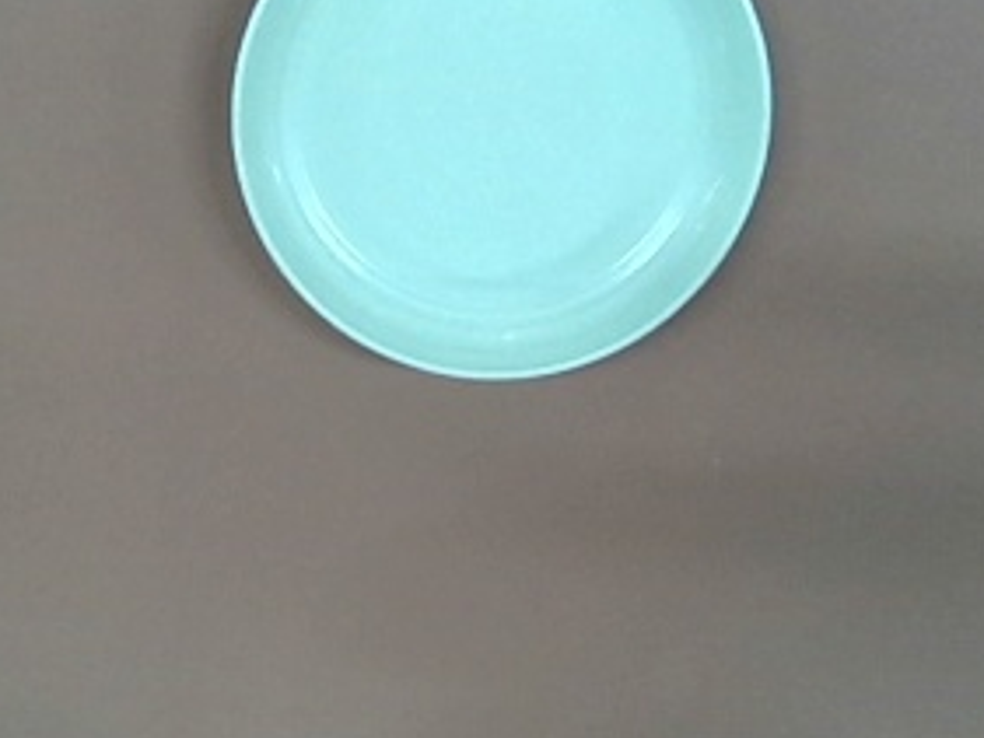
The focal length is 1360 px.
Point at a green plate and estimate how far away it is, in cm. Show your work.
Pixel: (502, 110)
Opposite edges: (232, 111), (772, 111)
Span in the image = 772 - 232 = 540 px
True span ≈ 19.9 cm
Distance = focal length × true span / span in the image = 1360 × 19.9 / 540 = 50.1 cm
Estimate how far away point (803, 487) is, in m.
0.569
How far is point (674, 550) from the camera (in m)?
0.579
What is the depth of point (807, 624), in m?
0.589
